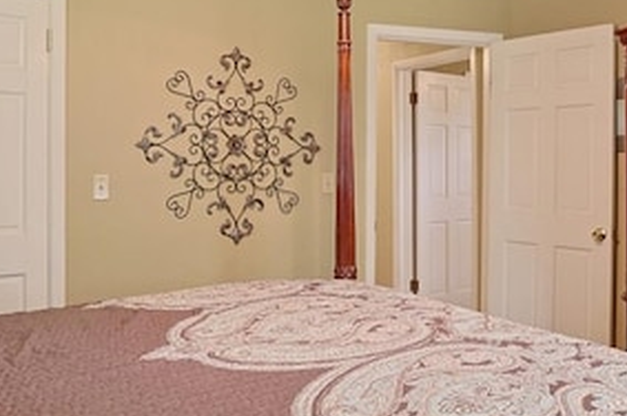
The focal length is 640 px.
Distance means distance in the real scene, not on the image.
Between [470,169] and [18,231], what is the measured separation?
359 cm

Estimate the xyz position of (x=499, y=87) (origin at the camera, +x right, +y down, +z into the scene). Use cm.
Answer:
(115, -74, 382)

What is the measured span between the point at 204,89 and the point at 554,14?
2.12 meters

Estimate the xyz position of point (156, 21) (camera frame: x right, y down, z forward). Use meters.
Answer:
(-0.76, -0.92, 3.13)

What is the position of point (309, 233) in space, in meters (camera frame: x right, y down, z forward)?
(-0.01, 0.13, 3.60)

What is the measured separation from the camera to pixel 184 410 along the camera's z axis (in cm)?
128

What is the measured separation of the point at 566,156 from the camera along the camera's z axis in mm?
3436

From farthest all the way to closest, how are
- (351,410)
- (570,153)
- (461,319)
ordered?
(570,153) → (461,319) → (351,410)

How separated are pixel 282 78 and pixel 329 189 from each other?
2.20 ft

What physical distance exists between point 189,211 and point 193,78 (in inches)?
26.3

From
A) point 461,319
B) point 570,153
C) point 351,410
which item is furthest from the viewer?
point 570,153

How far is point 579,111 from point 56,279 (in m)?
2.74

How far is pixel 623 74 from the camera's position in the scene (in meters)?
3.03

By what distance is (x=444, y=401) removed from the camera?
1.26m

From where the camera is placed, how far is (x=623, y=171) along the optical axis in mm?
3303

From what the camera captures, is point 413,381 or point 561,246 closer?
point 413,381

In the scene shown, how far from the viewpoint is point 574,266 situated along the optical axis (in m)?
3.43

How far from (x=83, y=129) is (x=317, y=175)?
4.09ft

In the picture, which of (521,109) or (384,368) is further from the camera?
(521,109)

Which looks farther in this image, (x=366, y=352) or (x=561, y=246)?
(x=561, y=246)

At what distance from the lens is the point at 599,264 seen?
330 centimetres

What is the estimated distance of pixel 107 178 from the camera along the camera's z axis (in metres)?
3.09

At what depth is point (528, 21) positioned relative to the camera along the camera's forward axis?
12.8ft
